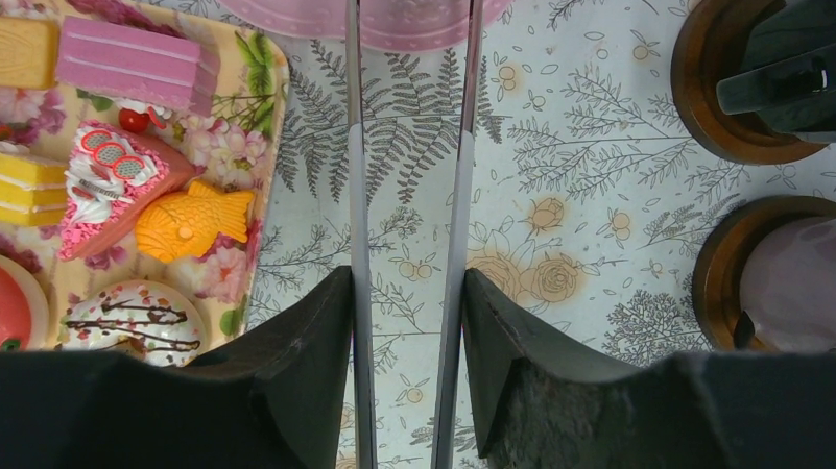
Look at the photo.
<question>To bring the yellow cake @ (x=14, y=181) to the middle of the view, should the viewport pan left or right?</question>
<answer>left</answer>
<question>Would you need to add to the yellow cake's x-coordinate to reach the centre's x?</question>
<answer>yes</answer>
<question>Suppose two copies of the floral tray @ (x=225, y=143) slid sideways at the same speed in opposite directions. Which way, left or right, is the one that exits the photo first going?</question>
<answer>left</answer>
